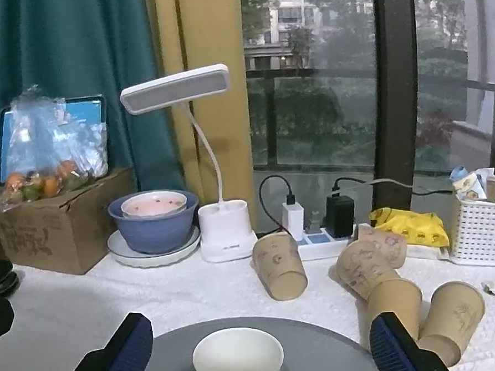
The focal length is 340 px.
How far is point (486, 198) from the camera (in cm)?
48.9
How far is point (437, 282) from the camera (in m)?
0.482
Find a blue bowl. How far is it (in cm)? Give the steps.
Position in the image: (147, 234)
Edge pixels: (117, 225), (193, 220)
Size in the image = sqrt((193 - 117)**2 + (225 - 220)**2) = 76 px
Physical size ~ 13.3 cm
Distance from the camera = focal length * physical size / size in the image = 340 * 13.3 / 76 = 59.5 cm
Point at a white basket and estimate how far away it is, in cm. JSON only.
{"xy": [479, 224], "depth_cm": 48.5}
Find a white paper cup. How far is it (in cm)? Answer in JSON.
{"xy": [239, 362], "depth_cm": 25.4}
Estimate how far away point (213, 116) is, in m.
0.569
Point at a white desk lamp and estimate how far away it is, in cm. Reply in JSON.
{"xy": [226, 232], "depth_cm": 61.9}
